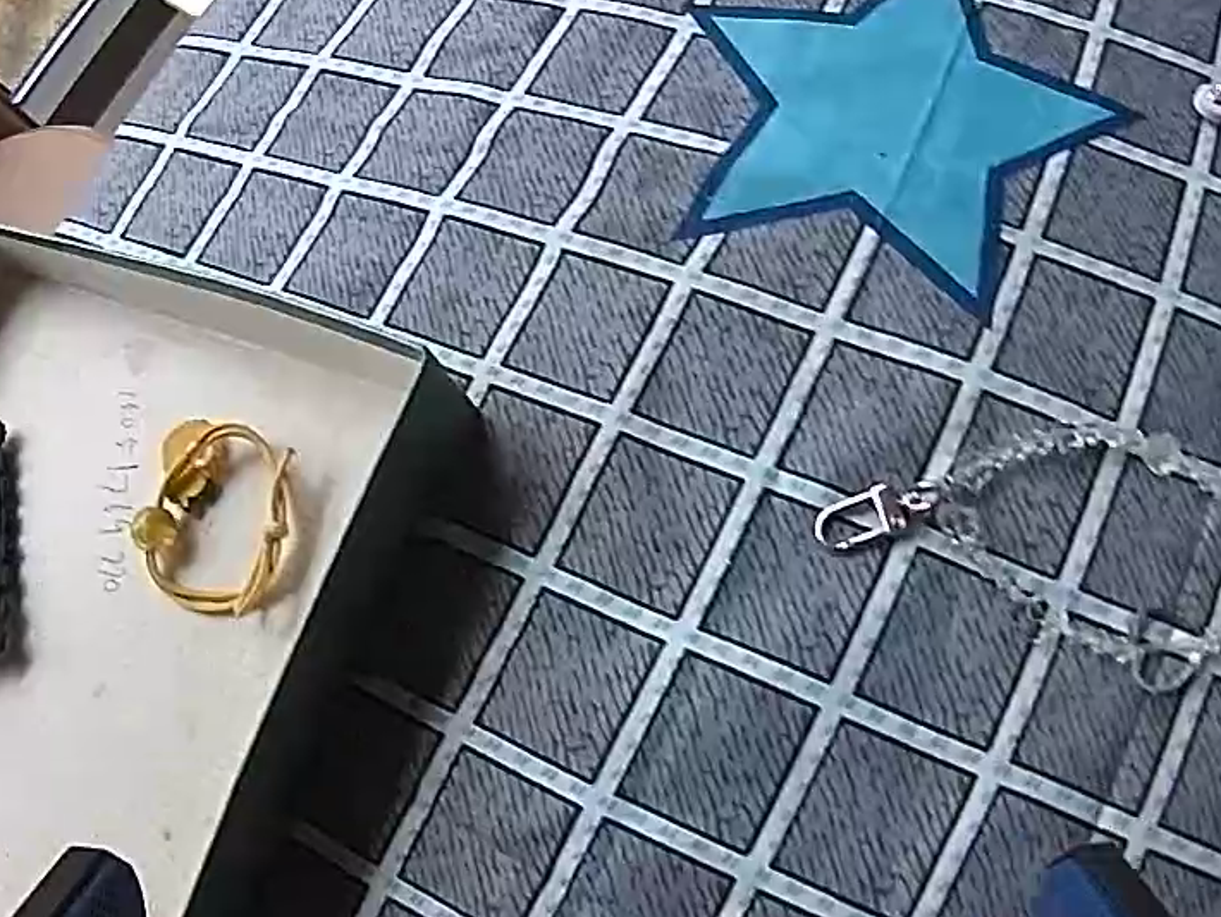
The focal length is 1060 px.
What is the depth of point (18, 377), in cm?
32.2
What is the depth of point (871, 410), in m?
0.250
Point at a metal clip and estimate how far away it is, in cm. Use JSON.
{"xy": [876, 511], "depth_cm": 24.2}
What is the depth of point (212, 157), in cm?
32.9
